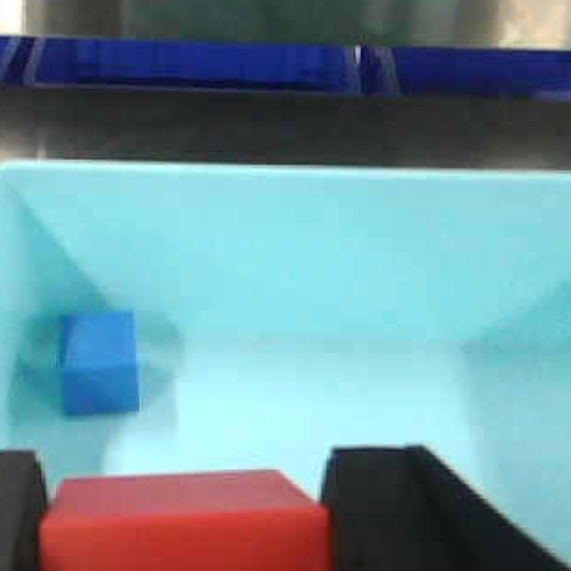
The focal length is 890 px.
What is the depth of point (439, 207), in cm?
39.6
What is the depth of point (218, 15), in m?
0.591
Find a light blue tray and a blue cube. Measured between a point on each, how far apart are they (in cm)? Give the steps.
Light blue tray: at (551, 330), depth: about 43.7 cm
Blue cube: at (96, 341), depth: about 39.8 cm
Offset across the image: about 21.8 cm
Depth offset = 43.7 - 39.8 = 3.9 cm
Total distance = sqrt(offset across the image^2 + depth offset^2) = sqrt(21.8^2 + 3.9^2) = 22.1 cm
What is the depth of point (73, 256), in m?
0.422
